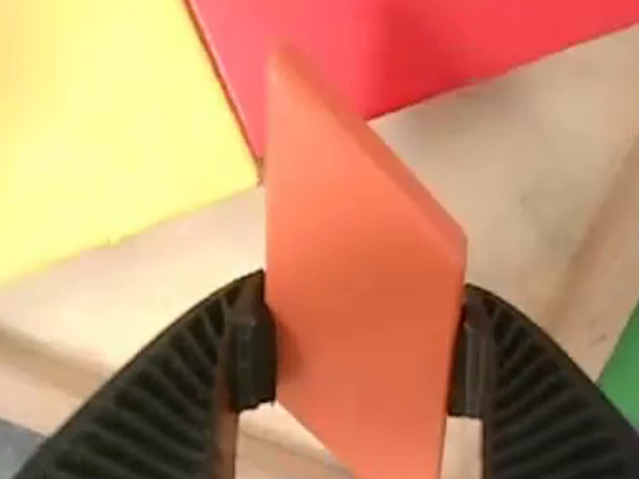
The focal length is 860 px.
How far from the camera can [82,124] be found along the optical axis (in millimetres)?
141

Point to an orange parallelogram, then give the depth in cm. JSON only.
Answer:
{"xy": [357, 270], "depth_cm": 10.9}

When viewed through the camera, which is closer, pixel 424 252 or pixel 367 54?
pixel 424 252

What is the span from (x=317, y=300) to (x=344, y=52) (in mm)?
41

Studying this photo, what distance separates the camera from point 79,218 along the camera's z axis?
0.481ft

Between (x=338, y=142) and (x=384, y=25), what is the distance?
0.124 ft

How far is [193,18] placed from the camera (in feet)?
0.438

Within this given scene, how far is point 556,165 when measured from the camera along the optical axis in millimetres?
142

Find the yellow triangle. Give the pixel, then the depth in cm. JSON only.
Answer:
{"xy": [63, 138], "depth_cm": 14.2}

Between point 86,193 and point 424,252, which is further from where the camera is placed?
point 86,193

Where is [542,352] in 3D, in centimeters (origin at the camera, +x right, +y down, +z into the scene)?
(2.8, 1.4, 10.8)

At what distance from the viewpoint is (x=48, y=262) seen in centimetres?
15.1

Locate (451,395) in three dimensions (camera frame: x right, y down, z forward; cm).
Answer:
(1.8, 2.1, 11.7)

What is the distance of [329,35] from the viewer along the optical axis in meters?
0.132

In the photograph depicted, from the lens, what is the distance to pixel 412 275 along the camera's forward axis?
0.347 feet

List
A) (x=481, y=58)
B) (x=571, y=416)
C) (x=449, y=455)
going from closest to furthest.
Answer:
(x=571, y=416), (x=481, y=58), (x=449, y=455)

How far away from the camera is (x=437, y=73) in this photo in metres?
0.132

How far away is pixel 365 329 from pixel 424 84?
0.042 meters
